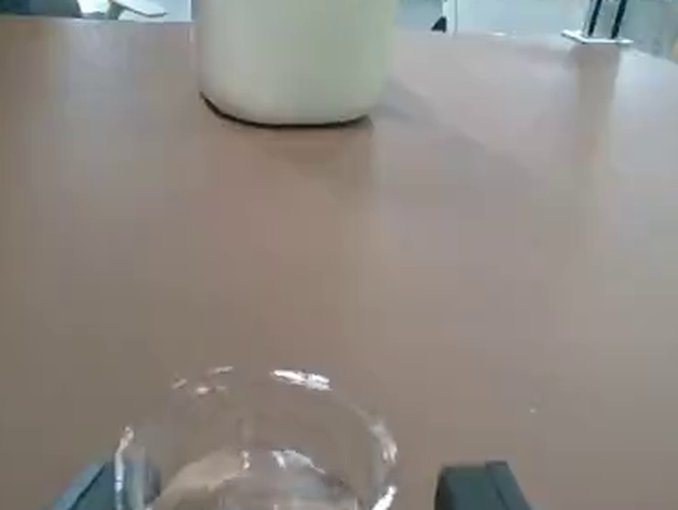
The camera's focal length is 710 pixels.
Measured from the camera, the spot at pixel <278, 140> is 43 centimetres away.
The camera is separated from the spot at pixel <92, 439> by 20 centimetres.
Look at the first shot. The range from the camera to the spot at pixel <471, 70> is 64 centimetres.
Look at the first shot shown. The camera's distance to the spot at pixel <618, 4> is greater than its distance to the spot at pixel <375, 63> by 42 centimetres.
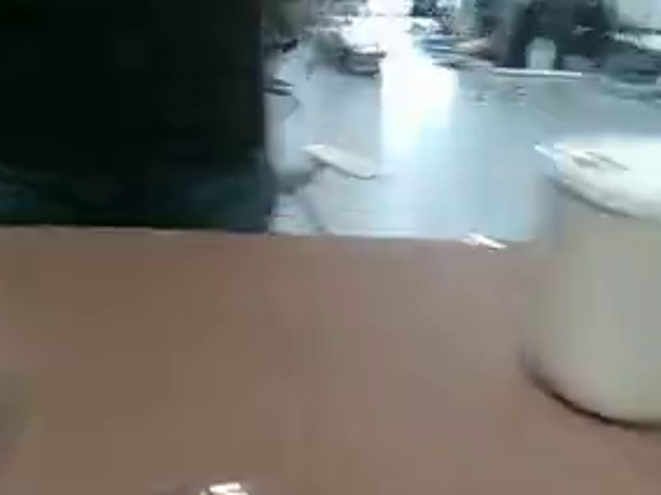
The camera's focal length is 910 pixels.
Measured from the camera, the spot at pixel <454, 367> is 56 centimetres away.
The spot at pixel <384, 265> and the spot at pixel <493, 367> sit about 18 centimetres from each other.
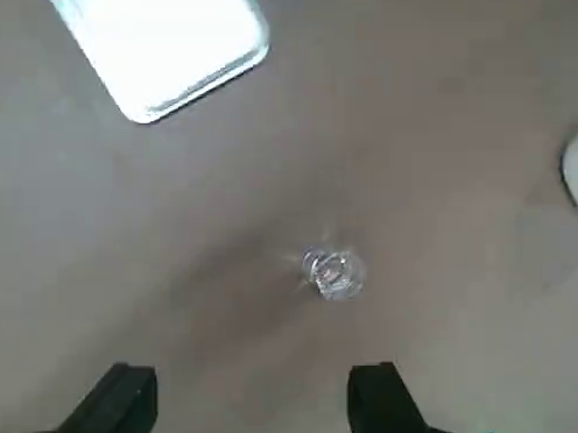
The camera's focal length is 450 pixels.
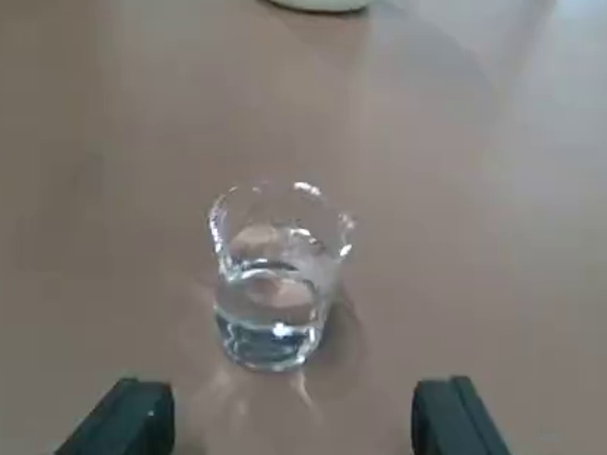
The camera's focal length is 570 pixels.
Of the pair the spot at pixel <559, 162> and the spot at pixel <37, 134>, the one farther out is the spot at pixel <559, 162>.
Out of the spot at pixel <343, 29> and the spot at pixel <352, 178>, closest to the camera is the spot at pixel <352, 178>.
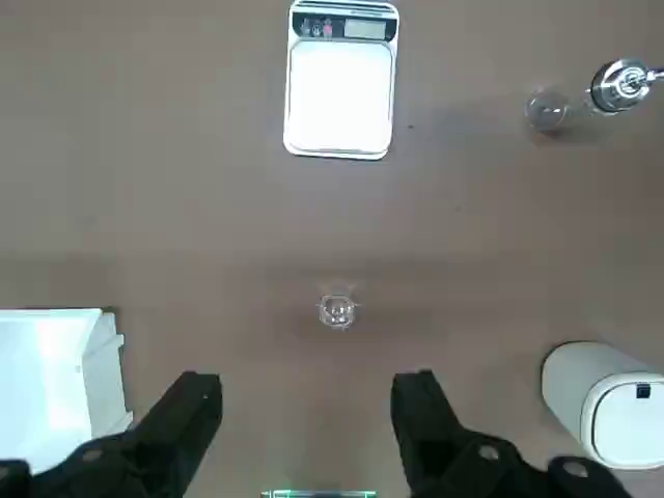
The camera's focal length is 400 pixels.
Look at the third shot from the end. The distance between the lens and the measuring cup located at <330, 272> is 50 centimetres.
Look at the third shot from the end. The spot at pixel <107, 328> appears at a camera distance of 44 centimetres.
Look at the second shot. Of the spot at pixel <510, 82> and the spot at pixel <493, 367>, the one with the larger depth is the spot at pixel <510, 82>.
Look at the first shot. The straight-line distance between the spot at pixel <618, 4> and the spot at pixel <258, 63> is 63 centimetres.
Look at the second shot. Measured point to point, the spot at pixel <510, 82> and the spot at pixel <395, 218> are 261 centimetres apart.
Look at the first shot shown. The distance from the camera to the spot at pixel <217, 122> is 45 centimetres.
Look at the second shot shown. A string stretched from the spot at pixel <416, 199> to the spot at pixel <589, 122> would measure 179 centimetres.
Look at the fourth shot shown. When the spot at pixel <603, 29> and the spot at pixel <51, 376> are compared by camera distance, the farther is the spot at pixel <603, 29>.
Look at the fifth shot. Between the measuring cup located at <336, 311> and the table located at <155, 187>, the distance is 33 centimetres.
